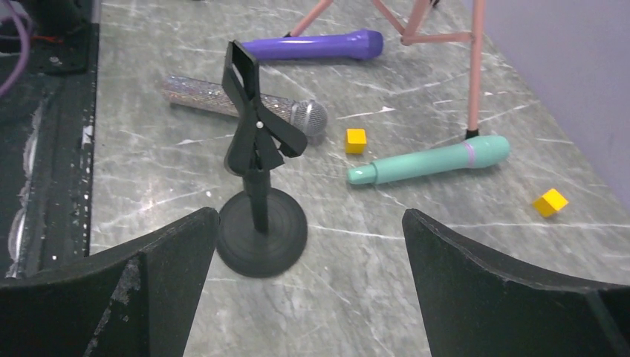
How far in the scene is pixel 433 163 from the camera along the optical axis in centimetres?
43.3

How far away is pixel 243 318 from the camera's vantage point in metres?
0.34

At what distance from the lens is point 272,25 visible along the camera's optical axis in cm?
58.3

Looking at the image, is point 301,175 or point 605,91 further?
point 605,91

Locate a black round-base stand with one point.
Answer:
[260, 185]

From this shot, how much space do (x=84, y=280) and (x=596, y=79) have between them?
645 mm

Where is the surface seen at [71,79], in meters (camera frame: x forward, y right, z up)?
(0.468, -0.366, 0.144)

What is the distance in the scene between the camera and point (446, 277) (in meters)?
0.10

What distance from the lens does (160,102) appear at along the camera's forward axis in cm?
46.8

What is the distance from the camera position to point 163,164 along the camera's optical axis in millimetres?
418

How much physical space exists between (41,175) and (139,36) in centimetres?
27.4

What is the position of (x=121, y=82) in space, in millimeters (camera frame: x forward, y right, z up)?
(478, -299, 141)

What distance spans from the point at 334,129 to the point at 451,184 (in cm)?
18.5

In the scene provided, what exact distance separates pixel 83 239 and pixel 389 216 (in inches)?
14.26

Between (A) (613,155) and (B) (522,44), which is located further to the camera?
(B) (522,44)

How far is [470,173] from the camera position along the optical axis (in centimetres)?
46.8

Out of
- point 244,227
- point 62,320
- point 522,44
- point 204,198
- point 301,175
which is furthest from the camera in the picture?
point 522,44

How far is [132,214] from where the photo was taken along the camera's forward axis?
38.1 centimetres
